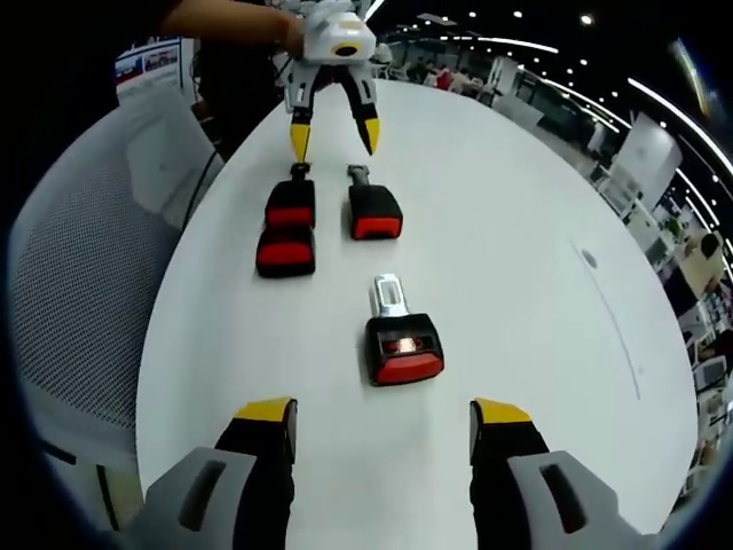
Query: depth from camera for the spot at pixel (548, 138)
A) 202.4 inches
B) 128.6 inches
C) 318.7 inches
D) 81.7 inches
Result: B
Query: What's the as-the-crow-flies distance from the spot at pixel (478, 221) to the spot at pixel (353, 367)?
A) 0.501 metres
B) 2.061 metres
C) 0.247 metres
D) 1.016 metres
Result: C
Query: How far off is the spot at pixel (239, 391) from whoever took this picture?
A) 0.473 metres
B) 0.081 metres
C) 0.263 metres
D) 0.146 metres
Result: D
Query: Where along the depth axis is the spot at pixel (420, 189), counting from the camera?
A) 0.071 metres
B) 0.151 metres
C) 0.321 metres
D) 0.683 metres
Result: C
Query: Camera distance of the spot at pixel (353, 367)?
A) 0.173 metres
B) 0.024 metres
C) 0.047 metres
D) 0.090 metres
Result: A
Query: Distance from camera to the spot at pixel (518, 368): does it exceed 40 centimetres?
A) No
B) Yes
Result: A
